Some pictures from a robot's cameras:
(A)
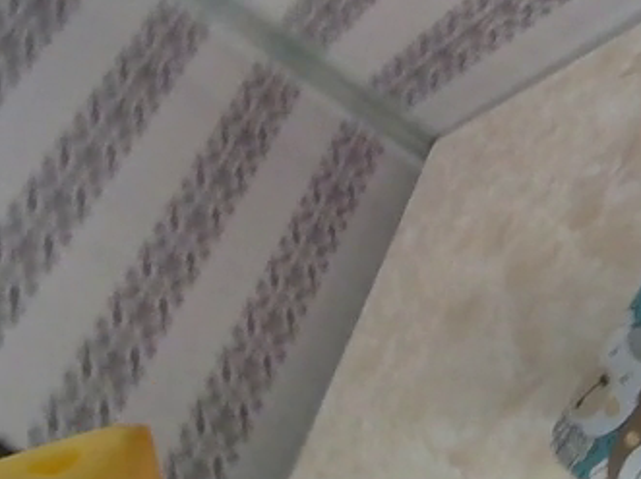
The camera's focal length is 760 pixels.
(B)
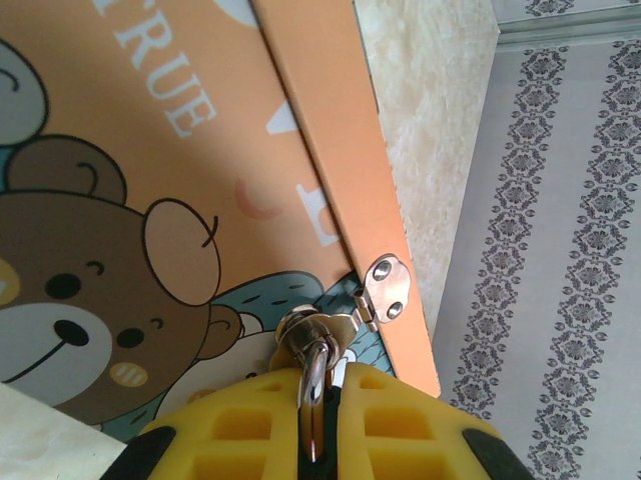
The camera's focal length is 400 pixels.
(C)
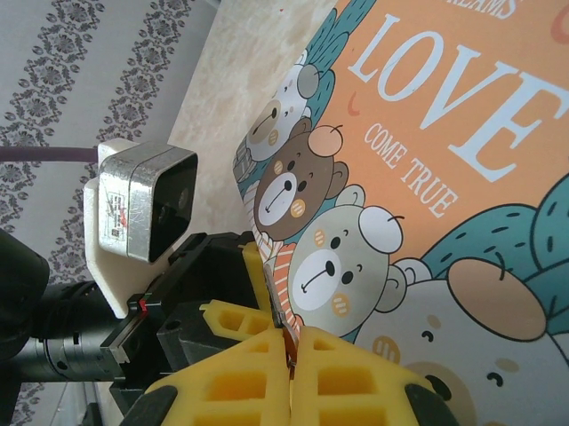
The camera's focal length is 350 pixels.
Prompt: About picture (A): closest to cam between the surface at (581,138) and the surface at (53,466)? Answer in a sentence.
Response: The surface at (53,466) is closer.

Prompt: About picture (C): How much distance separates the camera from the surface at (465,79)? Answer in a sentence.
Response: I'd estimate 3.9 inches.

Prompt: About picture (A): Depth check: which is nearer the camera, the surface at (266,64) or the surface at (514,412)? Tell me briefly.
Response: The surface at (514,412), by the look of it.

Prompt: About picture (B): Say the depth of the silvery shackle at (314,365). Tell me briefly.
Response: 2.8 inches or so.

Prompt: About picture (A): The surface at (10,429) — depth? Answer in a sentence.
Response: The surface at (10,429) sits about 30.5 inches away.

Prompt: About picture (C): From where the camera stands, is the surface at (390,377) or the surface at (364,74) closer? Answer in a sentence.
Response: It's the surface at (390,377).

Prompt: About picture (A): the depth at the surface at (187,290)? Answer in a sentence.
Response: That's 34.1 inches.

